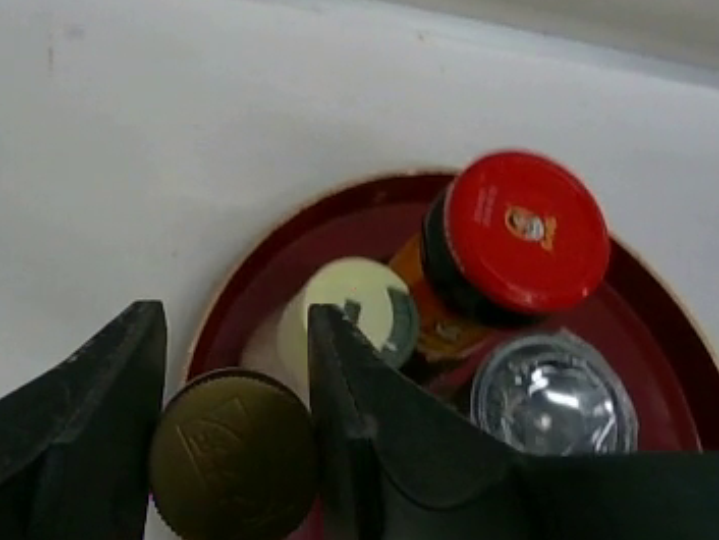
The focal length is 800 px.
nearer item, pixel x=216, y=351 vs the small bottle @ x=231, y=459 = small bottle @ x=231, y=459
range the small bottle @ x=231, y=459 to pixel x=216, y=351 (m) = 0.28
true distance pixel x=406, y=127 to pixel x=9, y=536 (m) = 0.44
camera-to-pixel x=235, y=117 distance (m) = 0.45
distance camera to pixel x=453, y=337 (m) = 0.35
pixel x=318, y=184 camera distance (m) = 0.45
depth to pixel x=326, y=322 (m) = 0.13
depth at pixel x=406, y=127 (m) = 0.48
